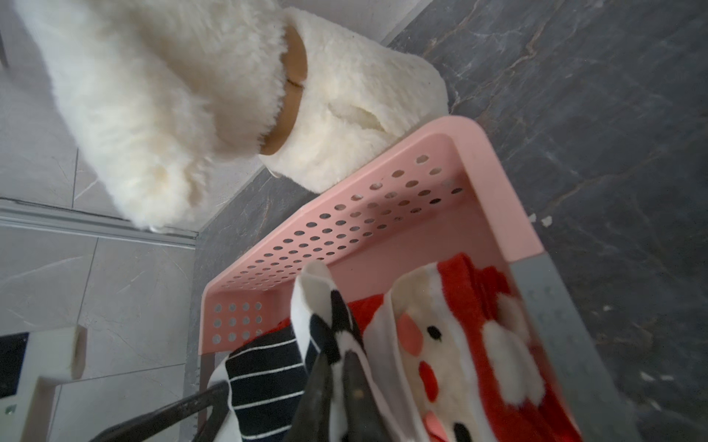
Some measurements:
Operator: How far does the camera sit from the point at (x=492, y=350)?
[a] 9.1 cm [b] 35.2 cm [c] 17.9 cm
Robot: a
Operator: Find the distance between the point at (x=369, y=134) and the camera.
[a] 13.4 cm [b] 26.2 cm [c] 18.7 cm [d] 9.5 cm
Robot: a
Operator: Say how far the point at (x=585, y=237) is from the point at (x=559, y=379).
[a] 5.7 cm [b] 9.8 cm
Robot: b
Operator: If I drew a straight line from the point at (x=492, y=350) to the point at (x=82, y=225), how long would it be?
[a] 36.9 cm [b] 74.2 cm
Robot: b
